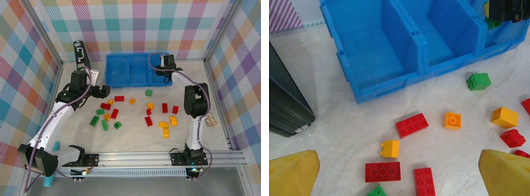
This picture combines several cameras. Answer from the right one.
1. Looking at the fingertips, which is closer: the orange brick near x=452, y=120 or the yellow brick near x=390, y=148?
Of the orange brick near x=452, y=120 and the yellow brick near x=390, y=148, the one with less distance to the fingertips is the yellow brick.
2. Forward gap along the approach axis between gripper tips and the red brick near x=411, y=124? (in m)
Ignoring sideways offset, the red brick near x=411, y=124 is ahead of the fingertips along the gripper's pointing direction by 0.21 m.
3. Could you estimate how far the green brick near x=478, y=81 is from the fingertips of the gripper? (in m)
The gap from the gripper tips to the green brick near x=478, y=81 is around 0.35 m.
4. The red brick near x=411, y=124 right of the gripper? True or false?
true
